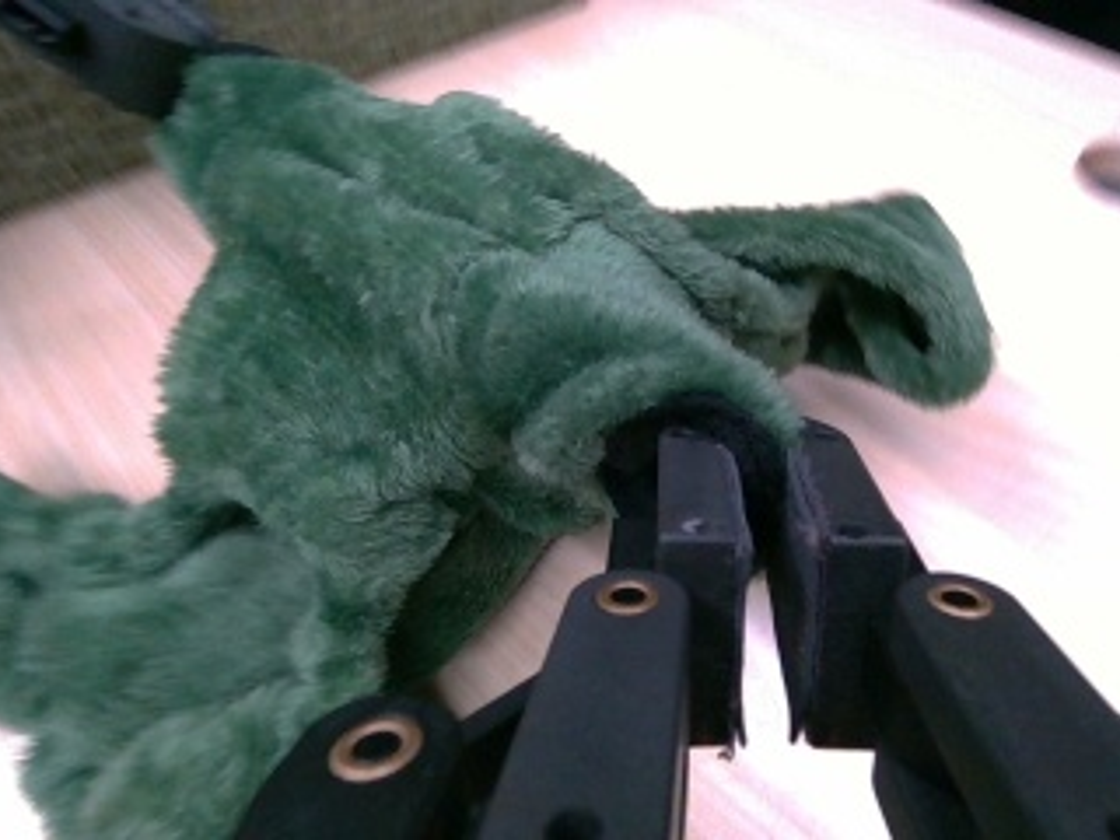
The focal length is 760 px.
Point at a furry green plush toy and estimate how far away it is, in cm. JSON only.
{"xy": [456, 306], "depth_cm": 12.4}
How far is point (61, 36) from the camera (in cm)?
15.8
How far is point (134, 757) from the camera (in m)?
0.158
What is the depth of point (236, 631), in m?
0.178
